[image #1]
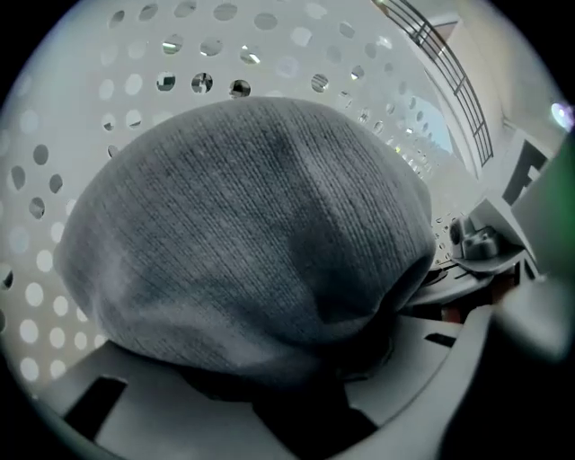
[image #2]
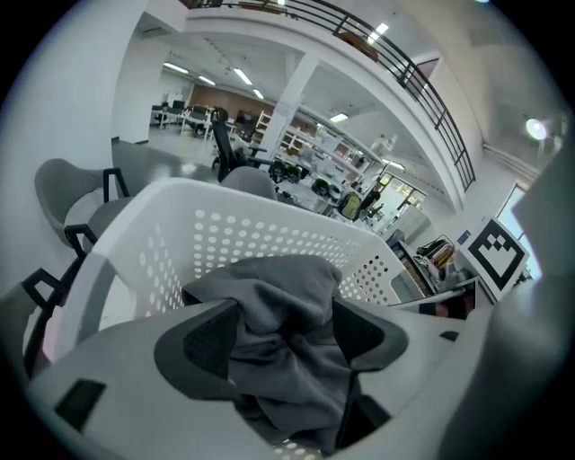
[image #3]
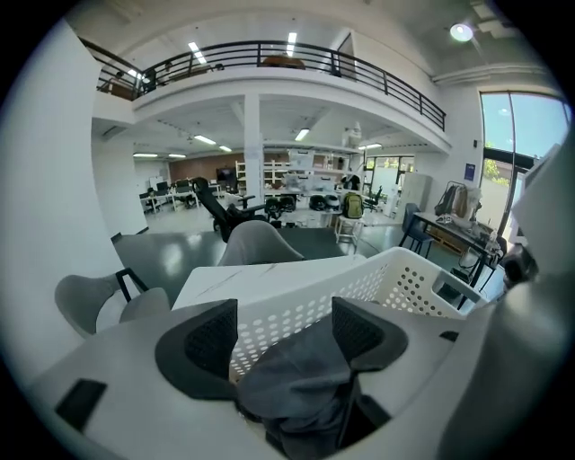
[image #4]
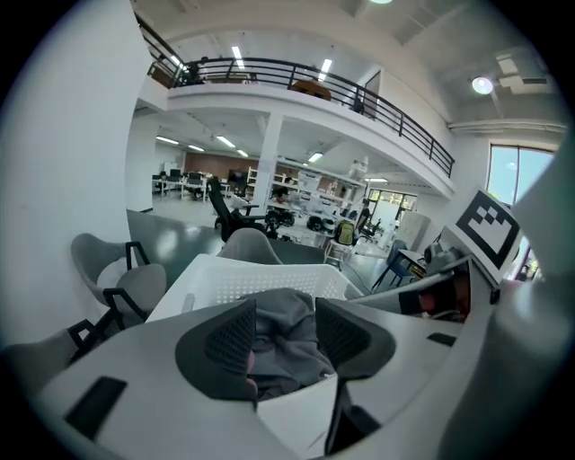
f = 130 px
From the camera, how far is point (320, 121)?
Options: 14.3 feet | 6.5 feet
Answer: 6.5 feet
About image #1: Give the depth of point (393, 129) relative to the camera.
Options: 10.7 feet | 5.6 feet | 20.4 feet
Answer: 5.6 feet
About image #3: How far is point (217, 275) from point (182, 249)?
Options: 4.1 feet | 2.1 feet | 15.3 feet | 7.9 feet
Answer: 7.9 feet
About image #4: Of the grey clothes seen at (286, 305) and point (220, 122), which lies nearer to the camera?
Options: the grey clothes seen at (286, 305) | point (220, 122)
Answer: the grey clothes seen at (286, 305)
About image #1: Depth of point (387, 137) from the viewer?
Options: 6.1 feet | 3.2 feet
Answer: 6.1 feet
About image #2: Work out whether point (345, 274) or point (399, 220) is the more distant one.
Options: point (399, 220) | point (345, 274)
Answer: point (399, 220)
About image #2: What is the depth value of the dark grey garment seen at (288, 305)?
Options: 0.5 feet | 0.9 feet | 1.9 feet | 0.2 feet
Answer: 0.5 feet
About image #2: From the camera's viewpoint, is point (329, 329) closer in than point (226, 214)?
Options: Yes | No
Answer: No
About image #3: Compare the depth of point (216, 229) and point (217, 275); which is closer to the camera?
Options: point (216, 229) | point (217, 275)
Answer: point (217, 275)
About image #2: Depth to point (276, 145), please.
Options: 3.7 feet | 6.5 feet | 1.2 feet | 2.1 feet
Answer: 6.5 feet
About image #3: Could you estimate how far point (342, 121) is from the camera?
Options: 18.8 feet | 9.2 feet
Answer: 9.2 feet
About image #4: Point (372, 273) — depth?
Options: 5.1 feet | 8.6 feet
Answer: 8.6 feet
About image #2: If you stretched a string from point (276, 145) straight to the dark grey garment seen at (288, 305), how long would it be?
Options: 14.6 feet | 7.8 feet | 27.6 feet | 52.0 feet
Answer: 7.8 feet
